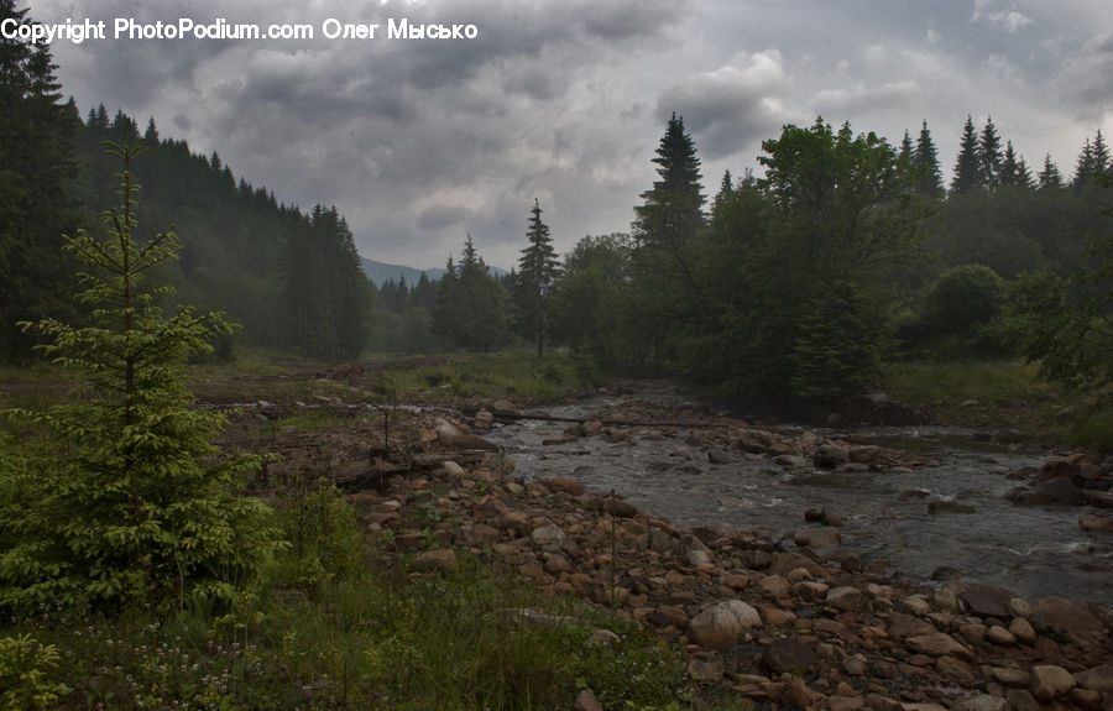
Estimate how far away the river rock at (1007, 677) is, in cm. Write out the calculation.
Endpoints: (989, 674), (1031, 679)
True span ≈ 37.0 cm
Apparent span = √((1031 − 989)² + (679 − 674)²) = 42 px
Focal length ≈ 550 px
Distance from the camera = focal length × true span ÷ apparent span = 550 × 37.0 ÷ 42 = 484.5 cm
